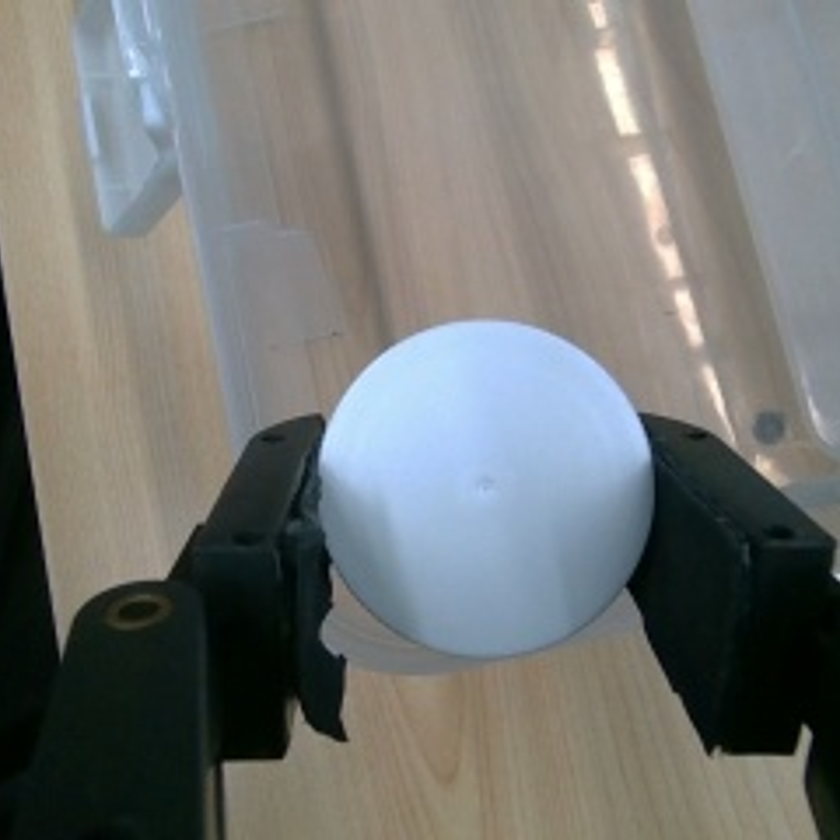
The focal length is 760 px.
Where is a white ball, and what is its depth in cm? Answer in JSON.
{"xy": [488, 481], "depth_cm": 8.8}
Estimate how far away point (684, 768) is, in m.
0.243
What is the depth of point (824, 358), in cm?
25.9
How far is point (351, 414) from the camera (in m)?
0.092
